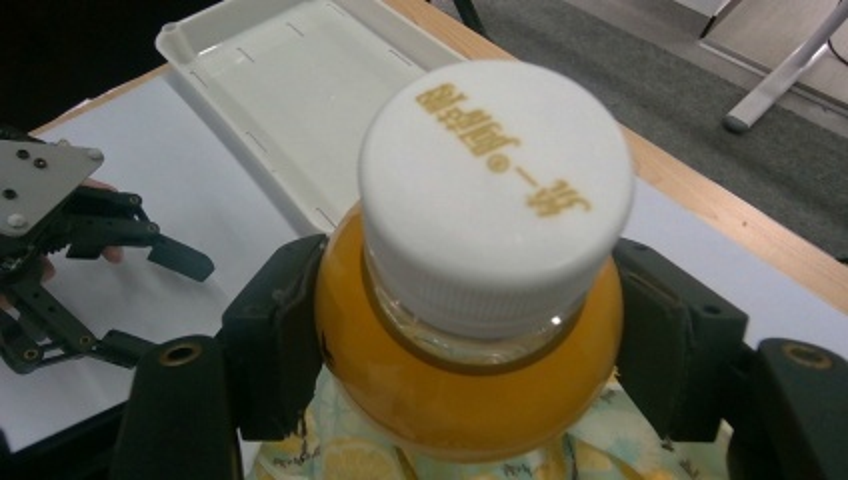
Query: Reading the picture as a north-up map, is the white cap at (497, 169) further north than the bottle at (469, 291)?
(A) yes
(B) no
Result: A
Query: Does the right half of the photo contain more or less of the tray at (293, 67) than the left half?
(A) more
(B) less
Result: B
Query: Once the picture is rotated 180 degrees, which would have the larger top-origin y pixel value, the bottle at (469, 291) or the white cap at (497, 169)?
(A) the bottle
(B) the white cap
Result: B
